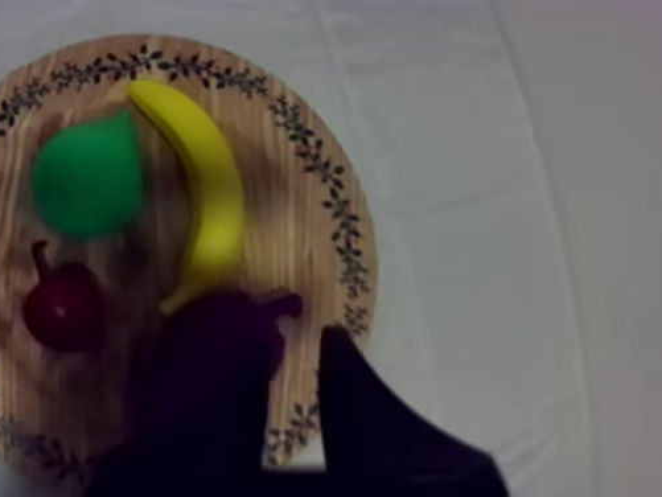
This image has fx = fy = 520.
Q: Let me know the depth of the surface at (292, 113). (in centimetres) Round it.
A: Its depth is about 35 centimetres.
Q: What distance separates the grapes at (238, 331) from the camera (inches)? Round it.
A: Approximately 11 inches.
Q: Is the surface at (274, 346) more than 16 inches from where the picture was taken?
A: Nope.
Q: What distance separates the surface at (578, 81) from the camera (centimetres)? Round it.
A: 42 centimetres.
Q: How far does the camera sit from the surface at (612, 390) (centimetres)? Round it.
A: The depth is 45 centimetres.
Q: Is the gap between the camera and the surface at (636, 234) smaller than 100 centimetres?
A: Yep.
